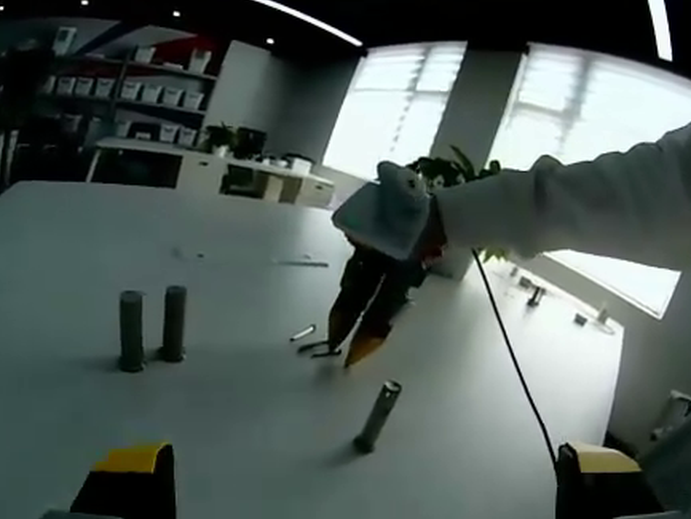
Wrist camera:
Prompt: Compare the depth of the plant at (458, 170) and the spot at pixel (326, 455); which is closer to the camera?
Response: spot at pixel (326, 455)

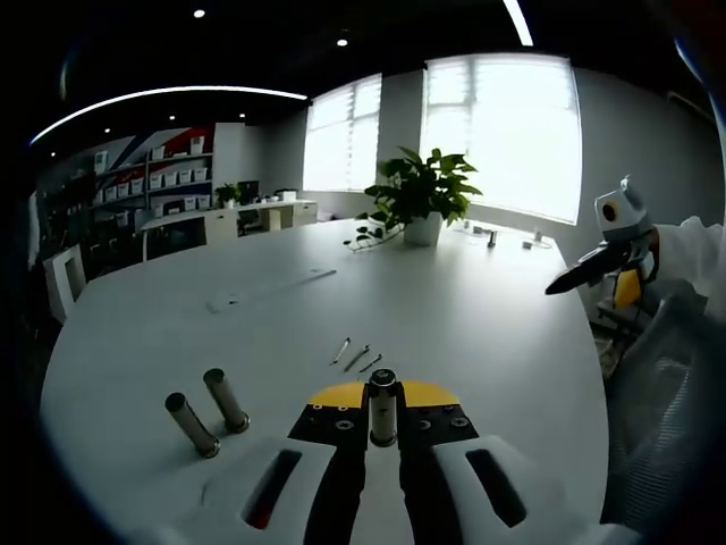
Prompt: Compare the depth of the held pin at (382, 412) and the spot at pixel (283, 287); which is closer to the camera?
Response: held pin at (382, 412)

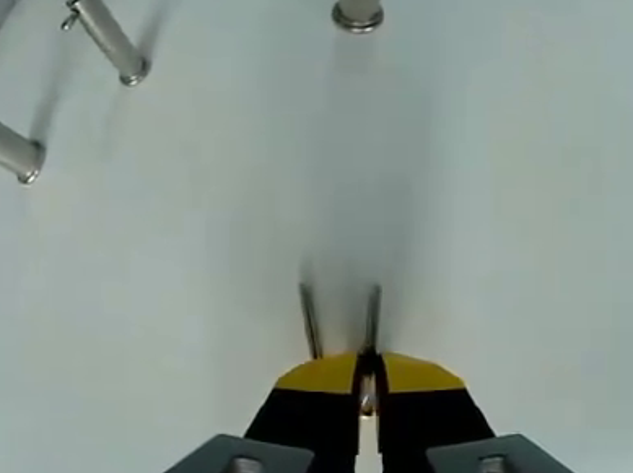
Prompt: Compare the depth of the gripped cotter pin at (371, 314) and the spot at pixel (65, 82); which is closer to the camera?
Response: gripped cotter pin at (371, 314)

